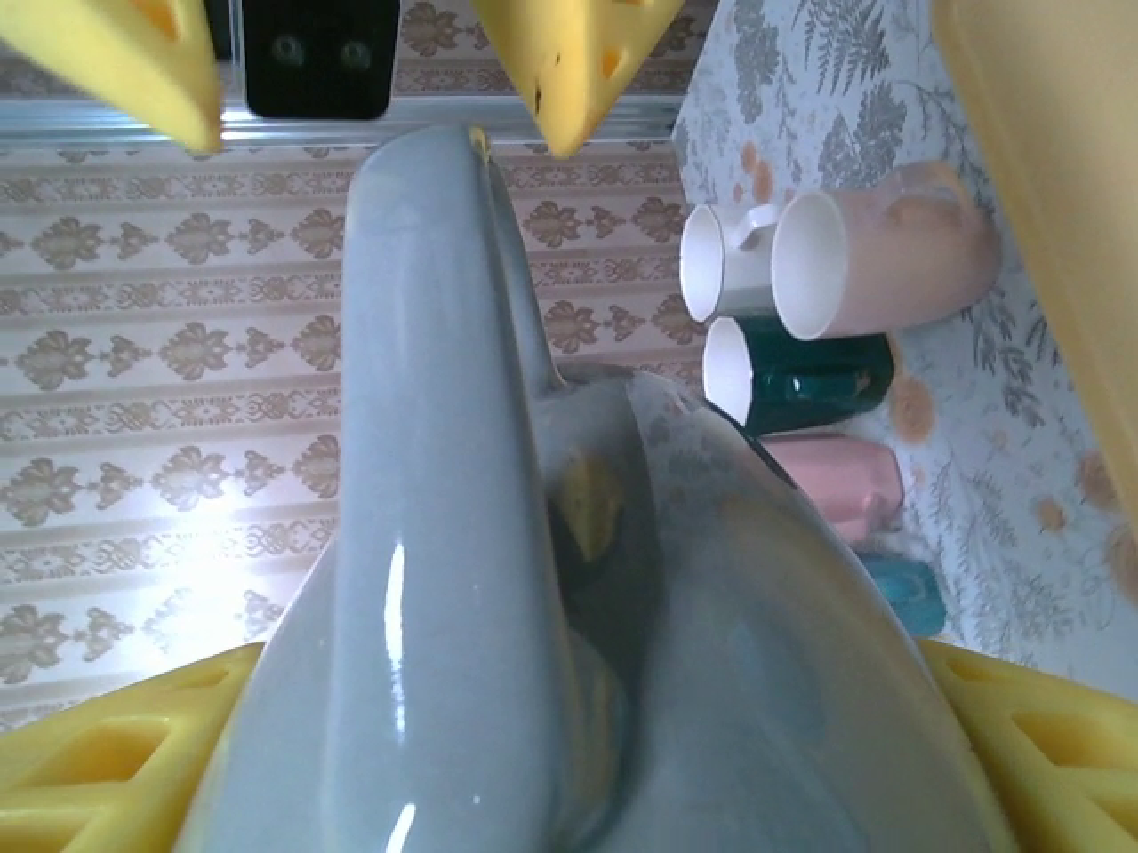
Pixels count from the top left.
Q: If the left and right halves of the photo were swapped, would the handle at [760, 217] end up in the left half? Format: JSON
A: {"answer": "yes"}
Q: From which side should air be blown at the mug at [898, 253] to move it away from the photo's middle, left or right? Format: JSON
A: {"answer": "left"}
